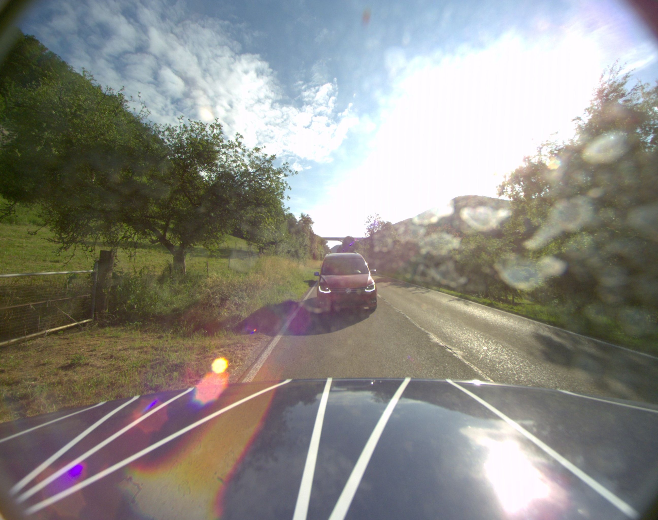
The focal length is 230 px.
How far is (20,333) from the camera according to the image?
4.75 meters

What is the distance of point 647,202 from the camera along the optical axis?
5.95 metres

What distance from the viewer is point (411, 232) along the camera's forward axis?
71.6 ft

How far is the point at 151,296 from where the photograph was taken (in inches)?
256

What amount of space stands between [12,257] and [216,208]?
11.0 metres

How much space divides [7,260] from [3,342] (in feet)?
34.5

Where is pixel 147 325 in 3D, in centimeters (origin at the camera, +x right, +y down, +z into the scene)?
(-448, 154, 565)

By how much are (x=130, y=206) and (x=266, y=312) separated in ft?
22.8

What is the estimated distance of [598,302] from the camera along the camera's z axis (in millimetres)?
7968

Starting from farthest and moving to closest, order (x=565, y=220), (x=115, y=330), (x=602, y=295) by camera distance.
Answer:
(x=565, y=220), (x=602, y=295), (x=115, y=330)

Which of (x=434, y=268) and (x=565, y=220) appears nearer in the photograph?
(x=565, y=220)

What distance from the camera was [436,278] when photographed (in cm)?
1758

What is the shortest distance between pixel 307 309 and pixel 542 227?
1551 cm

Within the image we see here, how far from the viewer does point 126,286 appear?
19.5 ft

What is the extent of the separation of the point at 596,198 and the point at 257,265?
1848cm

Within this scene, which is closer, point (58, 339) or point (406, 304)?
point (58, 339)

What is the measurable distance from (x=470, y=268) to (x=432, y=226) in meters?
7.95

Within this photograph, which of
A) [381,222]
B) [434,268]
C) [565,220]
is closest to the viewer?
[565,220]

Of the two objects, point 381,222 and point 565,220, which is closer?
point 565,220

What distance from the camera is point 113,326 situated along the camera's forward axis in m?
5.34

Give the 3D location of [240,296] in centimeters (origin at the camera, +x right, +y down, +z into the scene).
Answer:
(-287, 109, 737)

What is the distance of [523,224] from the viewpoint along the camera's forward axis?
1369cm

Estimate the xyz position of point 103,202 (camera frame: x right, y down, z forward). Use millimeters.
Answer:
(-7590, -1998, 7738)
